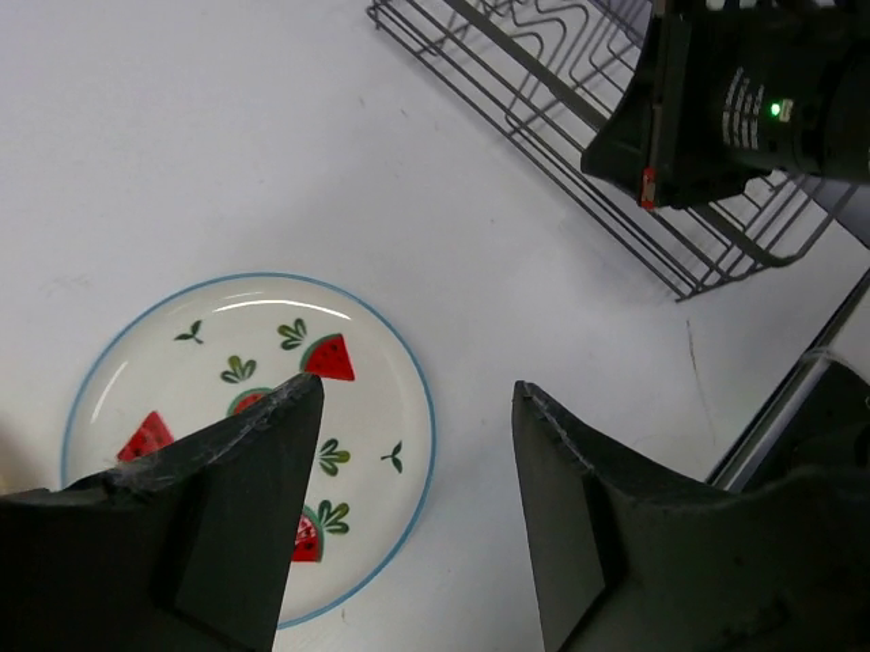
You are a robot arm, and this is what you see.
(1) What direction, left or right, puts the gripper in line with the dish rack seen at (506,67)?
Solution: Right.
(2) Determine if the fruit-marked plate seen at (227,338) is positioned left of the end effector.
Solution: Yep.
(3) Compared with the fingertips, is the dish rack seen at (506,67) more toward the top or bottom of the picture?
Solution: Top.
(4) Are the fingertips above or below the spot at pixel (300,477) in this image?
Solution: Above.
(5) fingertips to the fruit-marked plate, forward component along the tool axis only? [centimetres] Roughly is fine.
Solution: About 12 centimeters.
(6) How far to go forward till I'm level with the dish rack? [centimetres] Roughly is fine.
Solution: About 42 centimeters.
